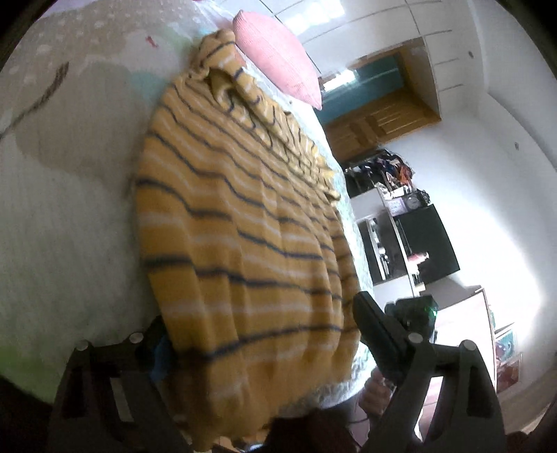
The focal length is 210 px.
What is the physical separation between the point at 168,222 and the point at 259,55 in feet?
1.947

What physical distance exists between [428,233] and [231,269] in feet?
6.956

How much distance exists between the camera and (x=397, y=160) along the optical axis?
201.3 centimetres

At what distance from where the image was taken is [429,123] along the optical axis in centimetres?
199.4

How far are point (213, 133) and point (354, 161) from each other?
265.9 centimetres

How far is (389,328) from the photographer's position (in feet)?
0.245

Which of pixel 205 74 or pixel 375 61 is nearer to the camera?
pixel 205 74

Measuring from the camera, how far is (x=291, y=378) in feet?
0.466

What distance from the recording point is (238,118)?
0.772 ft

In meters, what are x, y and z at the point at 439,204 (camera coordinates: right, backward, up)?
(1.713, -1.752, 0.299)

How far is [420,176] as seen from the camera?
1.985 metres

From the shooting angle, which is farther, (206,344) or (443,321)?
(443,321)

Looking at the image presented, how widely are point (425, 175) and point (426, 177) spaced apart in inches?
1.18

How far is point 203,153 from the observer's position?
15.4 centimetres

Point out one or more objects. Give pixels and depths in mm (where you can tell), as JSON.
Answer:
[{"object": "yellow sweater", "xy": [243, 223], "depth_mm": 163}, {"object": "pale quilt", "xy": [70, 194]}, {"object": "pink pillow", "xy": [278, 66], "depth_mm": 472}]

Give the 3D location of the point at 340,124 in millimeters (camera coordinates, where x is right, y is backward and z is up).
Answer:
(998, -2884, 1663)

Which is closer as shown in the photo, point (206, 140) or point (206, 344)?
point (206, 344)

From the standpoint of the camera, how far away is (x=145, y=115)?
12.0cm
